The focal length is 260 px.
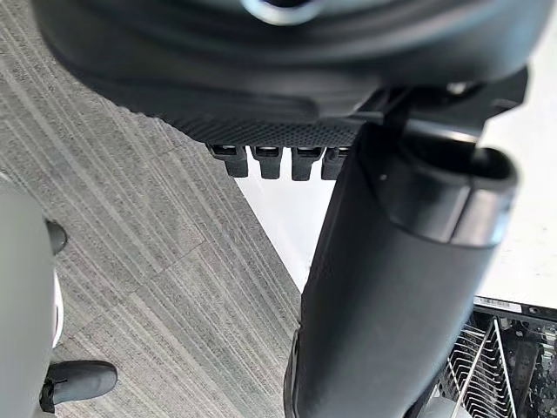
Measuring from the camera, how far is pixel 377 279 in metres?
0.043

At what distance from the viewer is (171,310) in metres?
0.598

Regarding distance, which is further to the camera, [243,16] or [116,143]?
[116,143]

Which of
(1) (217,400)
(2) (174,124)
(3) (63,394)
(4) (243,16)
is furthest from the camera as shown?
(1) (217,400)

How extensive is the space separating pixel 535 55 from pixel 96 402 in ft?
2.724

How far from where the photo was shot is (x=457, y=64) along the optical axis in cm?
4.1

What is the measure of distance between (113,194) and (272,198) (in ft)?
1.095

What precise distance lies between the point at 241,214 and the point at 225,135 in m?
0.634

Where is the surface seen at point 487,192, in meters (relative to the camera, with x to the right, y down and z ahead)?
(0.029, -0.004, 0.039)

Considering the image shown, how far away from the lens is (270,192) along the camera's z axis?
616 millimetres

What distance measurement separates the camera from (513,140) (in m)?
0.250

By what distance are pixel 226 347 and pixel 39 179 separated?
0.537m

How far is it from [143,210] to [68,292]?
203mm

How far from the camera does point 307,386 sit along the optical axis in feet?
0.202

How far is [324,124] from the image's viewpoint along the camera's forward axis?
70mm

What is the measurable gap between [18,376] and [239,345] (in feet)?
1.961

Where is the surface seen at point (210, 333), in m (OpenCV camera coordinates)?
(-0.205, 0.277, 0.650)

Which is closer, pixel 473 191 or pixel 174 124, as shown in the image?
pixel 473 191

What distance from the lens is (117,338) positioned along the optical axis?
0.537m

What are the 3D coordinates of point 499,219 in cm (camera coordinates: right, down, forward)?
(3.2, 0.0, 4.1)

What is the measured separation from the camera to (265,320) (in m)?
0.745

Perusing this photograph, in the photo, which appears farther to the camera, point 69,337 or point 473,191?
point 69,337

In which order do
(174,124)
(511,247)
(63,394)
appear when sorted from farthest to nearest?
(63,394) → (511,247) → (174,124)
